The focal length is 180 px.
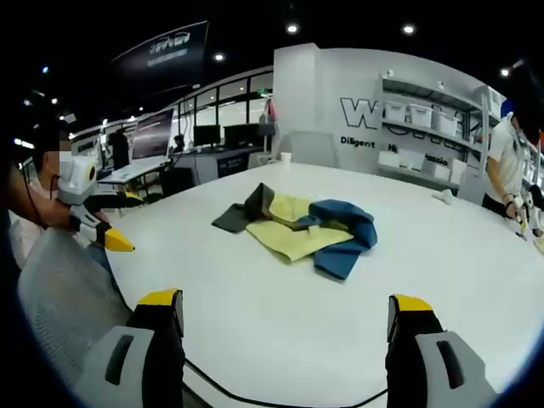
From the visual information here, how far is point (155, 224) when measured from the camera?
39.9 centimetres

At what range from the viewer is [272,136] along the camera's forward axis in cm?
269.6

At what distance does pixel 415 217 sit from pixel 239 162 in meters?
2.35

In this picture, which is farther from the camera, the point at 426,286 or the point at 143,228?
the point at 143,228

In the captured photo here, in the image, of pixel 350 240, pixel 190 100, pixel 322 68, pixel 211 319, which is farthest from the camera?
pixel 190 100

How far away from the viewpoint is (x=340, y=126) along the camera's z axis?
2415 mm

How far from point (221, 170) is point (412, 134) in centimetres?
276.7

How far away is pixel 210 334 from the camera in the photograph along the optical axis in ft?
0.54

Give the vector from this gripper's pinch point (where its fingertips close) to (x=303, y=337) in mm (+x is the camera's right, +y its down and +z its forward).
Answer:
(13, 90, 44)

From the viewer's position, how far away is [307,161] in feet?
4.39

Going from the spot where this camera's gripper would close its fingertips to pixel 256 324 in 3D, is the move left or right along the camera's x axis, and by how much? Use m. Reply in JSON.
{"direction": "left", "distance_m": 0.043}

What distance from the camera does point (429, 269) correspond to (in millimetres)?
252

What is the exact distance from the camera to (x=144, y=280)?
225 mm

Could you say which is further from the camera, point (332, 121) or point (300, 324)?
point (332, 121)

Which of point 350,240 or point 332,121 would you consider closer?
point 350,240

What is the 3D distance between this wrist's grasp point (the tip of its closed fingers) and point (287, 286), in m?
0.13

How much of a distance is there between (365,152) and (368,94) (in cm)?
92.7

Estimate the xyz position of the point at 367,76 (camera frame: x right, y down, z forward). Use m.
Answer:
(1.281, -2.058, 1.894)

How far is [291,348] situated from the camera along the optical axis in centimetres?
15.8

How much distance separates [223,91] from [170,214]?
180.67 inches

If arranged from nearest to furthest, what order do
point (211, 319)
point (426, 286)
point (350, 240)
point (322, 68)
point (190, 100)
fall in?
1. point (211, 319)
2. point (426, 286)
3. point (350, 240)
4. point (322, 68)
5. point (190, 100)

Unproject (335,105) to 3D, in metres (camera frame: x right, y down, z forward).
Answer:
(0.809, -1.637, 2.321)

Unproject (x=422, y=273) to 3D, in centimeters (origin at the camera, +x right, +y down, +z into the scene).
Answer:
(26.0, 11.3, 24.6)

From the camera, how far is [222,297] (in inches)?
8.76

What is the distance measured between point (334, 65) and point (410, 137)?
1608 millimetres

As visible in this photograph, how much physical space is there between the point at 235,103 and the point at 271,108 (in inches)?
71.23

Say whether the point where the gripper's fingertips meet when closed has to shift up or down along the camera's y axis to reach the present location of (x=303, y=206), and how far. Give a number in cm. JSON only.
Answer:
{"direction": "up", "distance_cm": 6.9}
